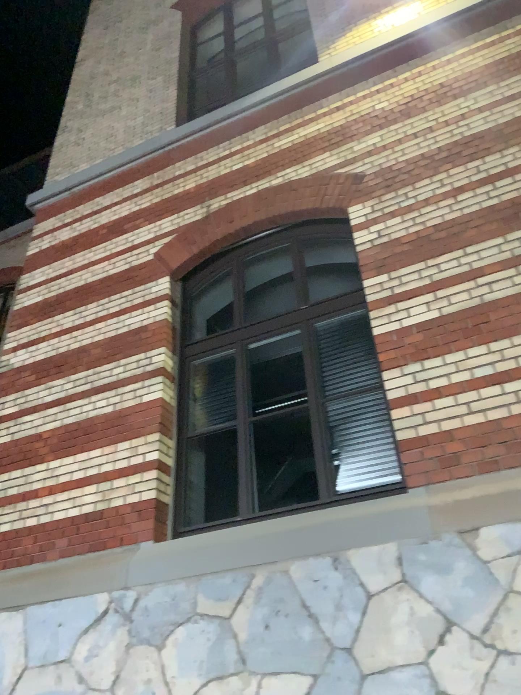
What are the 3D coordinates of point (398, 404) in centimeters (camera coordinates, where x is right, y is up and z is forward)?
(86, -39, 355)

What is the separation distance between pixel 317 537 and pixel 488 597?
2.96 ft

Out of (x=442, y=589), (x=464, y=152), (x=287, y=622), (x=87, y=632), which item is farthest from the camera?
(x=464, y=152)

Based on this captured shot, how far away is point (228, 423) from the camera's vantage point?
14.5ft

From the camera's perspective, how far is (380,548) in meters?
3.04

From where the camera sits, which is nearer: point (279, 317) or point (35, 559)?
point (35, 559)

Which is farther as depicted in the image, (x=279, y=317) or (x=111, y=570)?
(x=279, y=317)

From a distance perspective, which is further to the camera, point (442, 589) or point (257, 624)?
point (257, 624)

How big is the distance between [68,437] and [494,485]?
321cm

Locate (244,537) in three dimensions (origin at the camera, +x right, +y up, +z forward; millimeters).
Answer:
(-89, -1155, 3383)

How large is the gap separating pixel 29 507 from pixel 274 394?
2040 mm

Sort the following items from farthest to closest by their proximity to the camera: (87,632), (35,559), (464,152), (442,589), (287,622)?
(464,152)
(35,559)
(87,632)
(287,622)
(442,589)

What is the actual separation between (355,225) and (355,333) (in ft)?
2.90

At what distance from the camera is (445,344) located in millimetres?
3635

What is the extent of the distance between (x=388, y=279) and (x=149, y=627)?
2709 millimetres

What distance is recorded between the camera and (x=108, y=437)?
14.5 feet

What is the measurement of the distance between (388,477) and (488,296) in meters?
1.32

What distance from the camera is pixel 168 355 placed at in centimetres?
470

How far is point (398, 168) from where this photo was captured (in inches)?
183

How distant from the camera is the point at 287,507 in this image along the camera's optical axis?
151 inches

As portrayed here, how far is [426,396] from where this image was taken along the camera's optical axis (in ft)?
11.5

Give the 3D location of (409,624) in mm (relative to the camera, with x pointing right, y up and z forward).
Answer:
(730, -1377, 2801)

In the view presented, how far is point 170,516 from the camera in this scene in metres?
4.58
